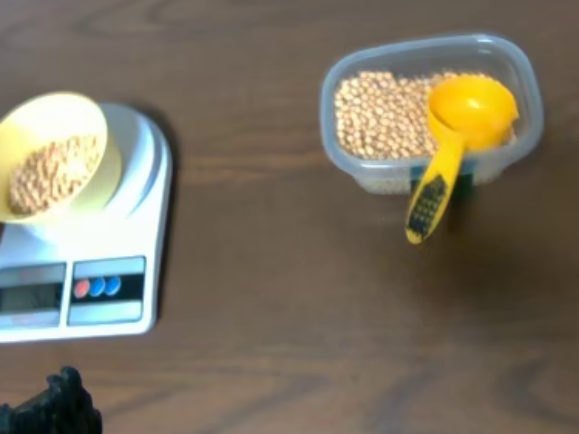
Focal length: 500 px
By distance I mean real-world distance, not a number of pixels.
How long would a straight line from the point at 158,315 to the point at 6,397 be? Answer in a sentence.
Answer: The point at 6,397 lies at a distance from the point at 158,315 of about 13.7 cm.
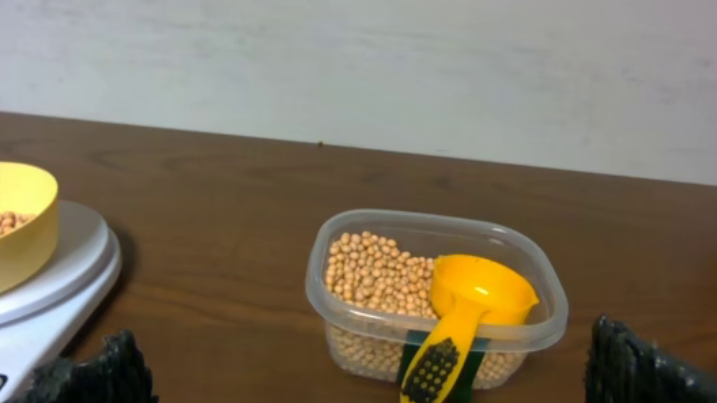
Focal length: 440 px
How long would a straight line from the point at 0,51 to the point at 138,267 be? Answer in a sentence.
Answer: The point at 138,267 lies at a distance from the point at 0,51 of about 43.3 cm.
